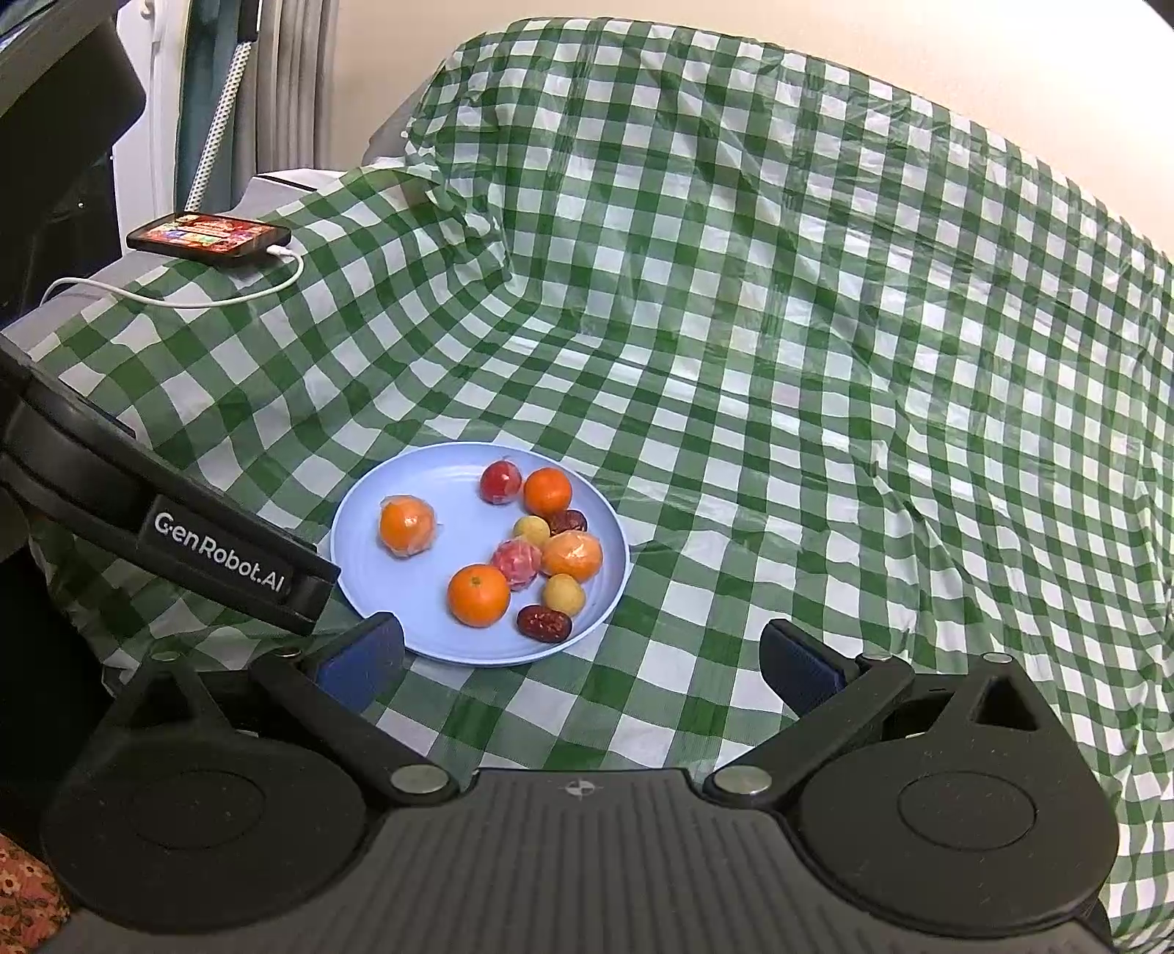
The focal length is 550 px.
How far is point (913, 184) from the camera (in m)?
0.521
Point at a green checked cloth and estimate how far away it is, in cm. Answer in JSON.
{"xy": [853, 362], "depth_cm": 59.7}
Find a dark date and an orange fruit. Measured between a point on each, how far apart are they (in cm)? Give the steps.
Dark date: pixel (544, 624), depth ≈ 31.6 cm
Orange fruit: pixel (478, 591), depth ≈ 31.3 cm
Gap across the image ≈ 4.3 cm
Depth gap = 31.6 - 31.3 = 0.3 cm
Distance = √(gap across the image² + depth gap²) = √(4.3² + 0.3²) = 4.3 cm
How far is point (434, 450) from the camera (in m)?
0.411
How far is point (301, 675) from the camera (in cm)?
7.9
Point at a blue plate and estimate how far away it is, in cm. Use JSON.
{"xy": [442, 475], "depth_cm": 41.2}
